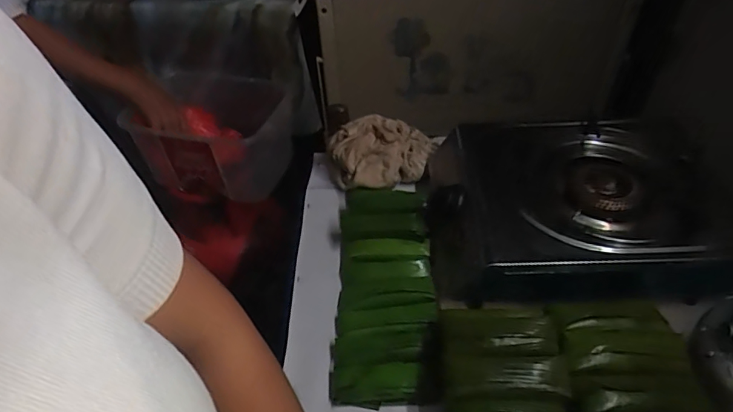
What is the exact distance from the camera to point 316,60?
1045 millimetres

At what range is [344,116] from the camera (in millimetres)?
841

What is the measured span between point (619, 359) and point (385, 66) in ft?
2.443

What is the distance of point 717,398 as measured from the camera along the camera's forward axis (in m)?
0.483

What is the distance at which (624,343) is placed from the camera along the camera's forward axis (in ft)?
1.696

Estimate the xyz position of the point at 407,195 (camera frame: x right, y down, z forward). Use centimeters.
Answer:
(6.2, -1.7, 75.2)

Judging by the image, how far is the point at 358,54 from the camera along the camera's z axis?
1.030m

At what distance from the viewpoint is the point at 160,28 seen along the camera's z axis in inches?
37.65

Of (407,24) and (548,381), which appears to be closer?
(548,381)

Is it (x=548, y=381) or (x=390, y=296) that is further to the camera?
(x=390, y=296)

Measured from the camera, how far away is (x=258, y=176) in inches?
43.13

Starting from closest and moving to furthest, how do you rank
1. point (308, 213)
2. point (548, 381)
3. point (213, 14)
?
point (548, 381), point (308, 213), point (213, 14)

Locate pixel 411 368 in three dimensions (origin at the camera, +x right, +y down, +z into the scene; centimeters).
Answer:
(5.2, 19.1, 57.2)

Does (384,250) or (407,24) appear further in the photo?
(407,24)

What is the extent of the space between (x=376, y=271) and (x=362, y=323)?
82 millimetres

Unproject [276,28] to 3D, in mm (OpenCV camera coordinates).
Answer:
(-167, -328, 899)

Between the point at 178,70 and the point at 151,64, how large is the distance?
58 mm

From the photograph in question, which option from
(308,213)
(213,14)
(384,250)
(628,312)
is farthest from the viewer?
(213,14)

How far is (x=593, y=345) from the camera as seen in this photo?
515 mm

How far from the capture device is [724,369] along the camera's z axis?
485mm

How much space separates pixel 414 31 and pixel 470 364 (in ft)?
2.324

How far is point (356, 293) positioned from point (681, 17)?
0.812m

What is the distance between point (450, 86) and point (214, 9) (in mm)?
508
